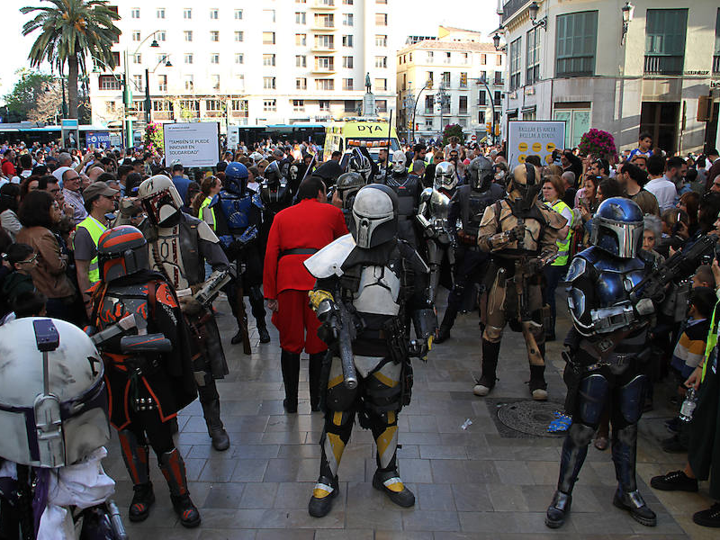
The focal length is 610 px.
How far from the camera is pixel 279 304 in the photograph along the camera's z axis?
5397mm

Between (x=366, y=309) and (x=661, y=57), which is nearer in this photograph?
(x=366, y=309)

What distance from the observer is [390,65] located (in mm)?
71871

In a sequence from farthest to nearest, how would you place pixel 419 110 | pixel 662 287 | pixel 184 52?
pixel 419 110 > pixel 184 52 > pixel 662 287

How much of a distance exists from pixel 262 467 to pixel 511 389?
113 inches

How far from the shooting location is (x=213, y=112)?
6684 cm

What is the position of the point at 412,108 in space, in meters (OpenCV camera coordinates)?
(6.55, -20.17, 76.14)

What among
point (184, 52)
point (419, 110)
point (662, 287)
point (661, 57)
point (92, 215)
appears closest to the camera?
point (662, 287)

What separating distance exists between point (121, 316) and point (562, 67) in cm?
2660

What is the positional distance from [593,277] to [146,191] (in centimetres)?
338

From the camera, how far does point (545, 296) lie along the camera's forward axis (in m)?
7.15

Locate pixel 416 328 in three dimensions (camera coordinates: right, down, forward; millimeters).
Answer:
(400, 415, 4356)

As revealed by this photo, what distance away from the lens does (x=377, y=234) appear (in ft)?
13.6

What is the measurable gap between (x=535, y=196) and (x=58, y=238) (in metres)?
4.80

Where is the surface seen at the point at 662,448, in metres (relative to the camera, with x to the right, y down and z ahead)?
(2.54, 1.50, 5.18)

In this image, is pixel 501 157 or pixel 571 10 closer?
pixel 501 157

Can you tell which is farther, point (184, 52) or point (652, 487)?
point (184, 52)

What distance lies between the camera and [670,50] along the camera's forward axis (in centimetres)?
2515

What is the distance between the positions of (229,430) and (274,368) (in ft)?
5.19

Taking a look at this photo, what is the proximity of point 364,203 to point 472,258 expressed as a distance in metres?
4.12

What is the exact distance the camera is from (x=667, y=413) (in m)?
5.87

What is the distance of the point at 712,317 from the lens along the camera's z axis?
4.19m

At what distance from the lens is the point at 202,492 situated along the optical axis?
4439 millimetres
